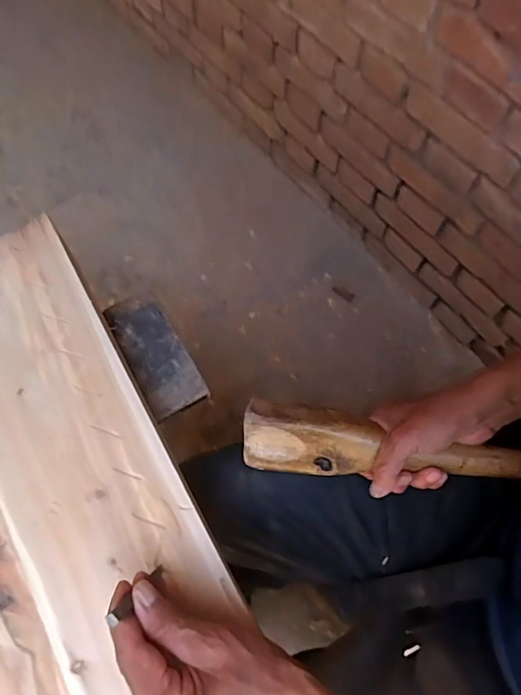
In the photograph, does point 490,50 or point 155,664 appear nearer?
point 155,664

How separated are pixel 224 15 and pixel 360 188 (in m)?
0.553

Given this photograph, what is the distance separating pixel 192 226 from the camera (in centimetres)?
124.6

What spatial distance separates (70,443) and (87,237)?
3.148ft

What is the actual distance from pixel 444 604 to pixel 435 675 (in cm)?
6.4

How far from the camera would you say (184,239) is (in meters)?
1.240

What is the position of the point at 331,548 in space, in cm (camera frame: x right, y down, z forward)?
(7.2, 20.3, 49.9)

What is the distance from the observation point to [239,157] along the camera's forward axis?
1531 millimetres

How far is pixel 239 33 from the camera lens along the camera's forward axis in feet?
4.076

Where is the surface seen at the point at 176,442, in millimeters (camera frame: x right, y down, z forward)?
(-171, 195, 1016)

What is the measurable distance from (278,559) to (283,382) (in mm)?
628

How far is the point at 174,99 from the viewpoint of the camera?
5.143 ft

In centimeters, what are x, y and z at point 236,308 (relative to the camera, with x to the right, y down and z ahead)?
(-5.6, -9.0, 118.6)

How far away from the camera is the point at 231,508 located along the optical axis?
500 mm

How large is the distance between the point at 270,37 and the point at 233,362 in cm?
72.9

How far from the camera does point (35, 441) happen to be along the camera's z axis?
428 mm

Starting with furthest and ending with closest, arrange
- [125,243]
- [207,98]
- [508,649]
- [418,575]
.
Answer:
[207,98] > [125,243] > [418,575] > [508,649]

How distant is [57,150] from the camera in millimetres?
1455

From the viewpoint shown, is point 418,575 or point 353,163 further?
point 353,163

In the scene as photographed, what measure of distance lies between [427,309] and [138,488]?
938 mm

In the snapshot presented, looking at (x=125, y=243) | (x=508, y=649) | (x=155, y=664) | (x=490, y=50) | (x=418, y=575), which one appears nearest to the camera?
(x=155, y=664)

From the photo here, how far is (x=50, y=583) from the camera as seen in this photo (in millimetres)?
383
